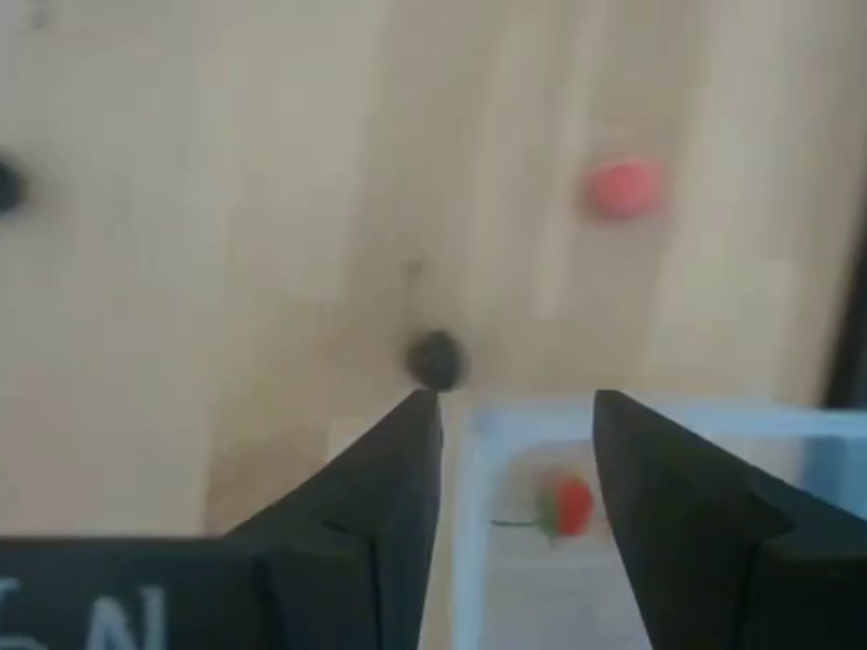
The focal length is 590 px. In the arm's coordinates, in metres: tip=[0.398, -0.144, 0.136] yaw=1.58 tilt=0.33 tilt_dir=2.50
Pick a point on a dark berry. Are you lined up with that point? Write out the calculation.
Dark berry: pixel (438, 362)
Where the gripper would land: (406, 335)
Error right in the image ≈ 0.012 m
Error up in the image ≈ -0.010 m
Image right, in the arm's axes = (cos(yaw), sin(yaw)) = (cos(1.58), sin(1.58)) = (-0.009, 1.000)
Image up, in the arm's axes = (-sin(yaw), cos(yaw)) = (-1.000, -0.009)
Move = error right * image right + error up * image up = 0.012 * (-0.009, 1.000) + (-0.010) * (-1.000, -0.009) = (0.010, 0.012) m
Goal = tip + move = (0.398, -0.144) + (0.010, 0.012) = (0.408, -0.132) m
Distance to move = sqrt(0.010^2 + 0.012^2) = 0.016 m
Lined up (within 0.02 m)? 0.016 < 0.02, so yes
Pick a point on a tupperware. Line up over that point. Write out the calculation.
Tupperware: pixel (553, 593)
Where the gripper would land: (406, 335)
Error right in the image ≈ 0.071 m
Error up in the image ≈ -0.128 m
Image right, in the arm's axes = (cos(yaw), sin(yaw)) = (cos(1.58), sin(1.58)) = (-0.009, 1.000)
Image up, in the arm's axes = (-sin(yaw), cos(yaw)) = (-1.000, -0.009)
Move = error right * image right + error up * image up = 0.071 * (-0.009, 1.000) + (-0.128) * (-1.000, -0.009) = (0.127, 0.072) m
Goal = tip + move = (0.398, -0.144) + (0.127, 0.072) = (0.525, -0.072) m
Distance to move = sqrt(0.127^2 + 0.072^2) = 0.146 m
Lined up before the move (within 0.02 m)? 0.146 >= 0.02, so no
